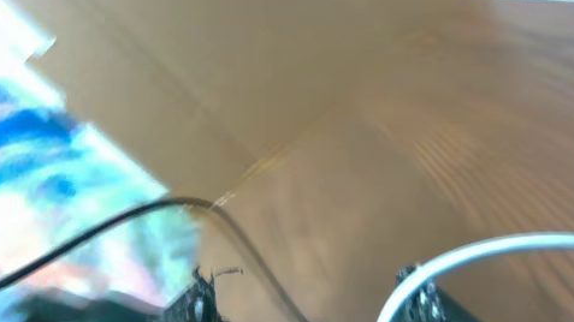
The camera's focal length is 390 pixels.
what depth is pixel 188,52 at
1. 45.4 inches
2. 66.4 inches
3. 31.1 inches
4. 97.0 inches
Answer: 3
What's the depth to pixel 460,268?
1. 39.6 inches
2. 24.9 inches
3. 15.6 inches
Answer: 3
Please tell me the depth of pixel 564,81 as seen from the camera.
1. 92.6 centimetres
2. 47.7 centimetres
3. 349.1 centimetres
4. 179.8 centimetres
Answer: 2
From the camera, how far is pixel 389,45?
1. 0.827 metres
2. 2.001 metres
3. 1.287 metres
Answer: 1
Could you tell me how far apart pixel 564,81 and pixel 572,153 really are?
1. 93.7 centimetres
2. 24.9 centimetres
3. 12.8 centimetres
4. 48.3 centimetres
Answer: 3
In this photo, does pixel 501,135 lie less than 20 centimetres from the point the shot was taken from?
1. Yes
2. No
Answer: 2
